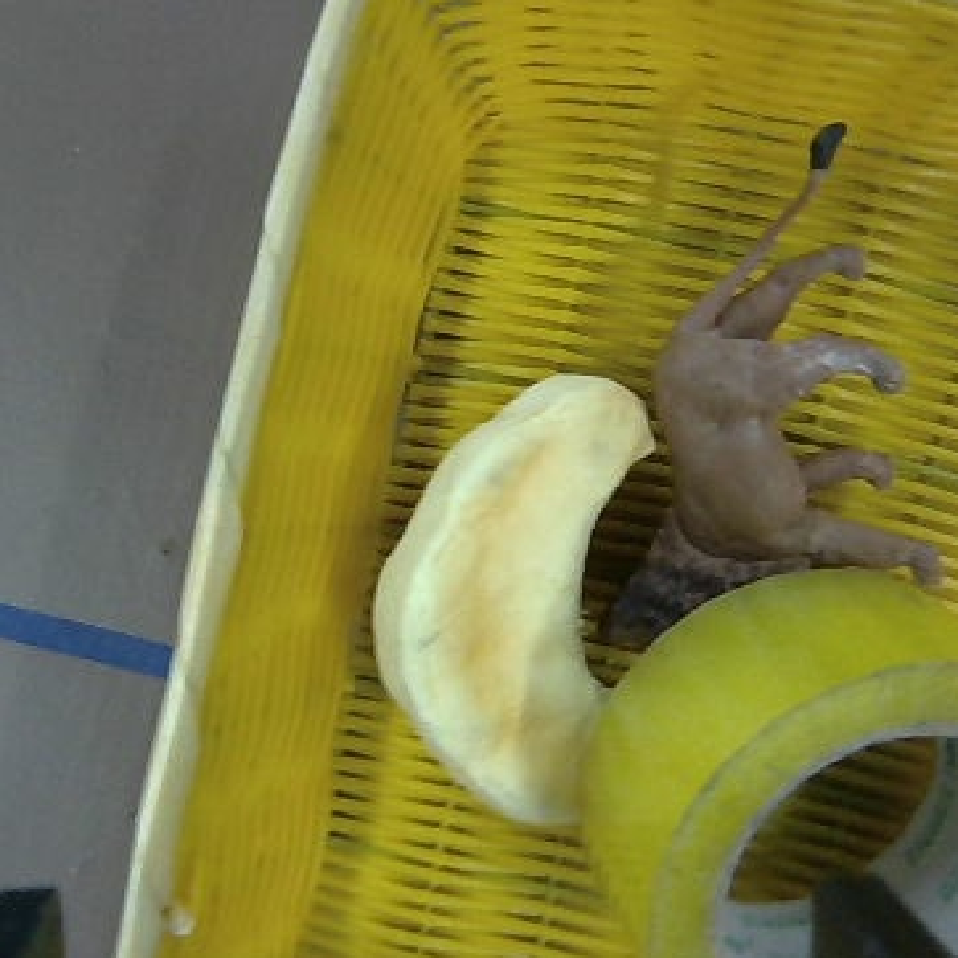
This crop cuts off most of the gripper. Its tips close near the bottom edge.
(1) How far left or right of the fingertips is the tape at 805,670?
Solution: Right: 83 mm
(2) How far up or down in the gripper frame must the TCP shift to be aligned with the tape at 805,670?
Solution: Up: 7 mm
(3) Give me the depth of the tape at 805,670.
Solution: 252 mm
